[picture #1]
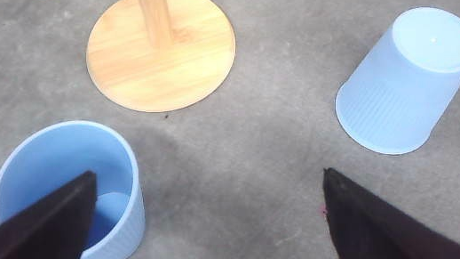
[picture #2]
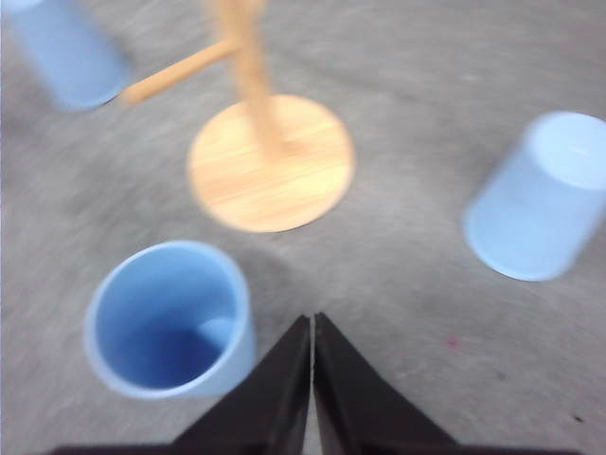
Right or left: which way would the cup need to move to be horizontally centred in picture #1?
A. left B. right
A
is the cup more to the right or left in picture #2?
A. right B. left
B
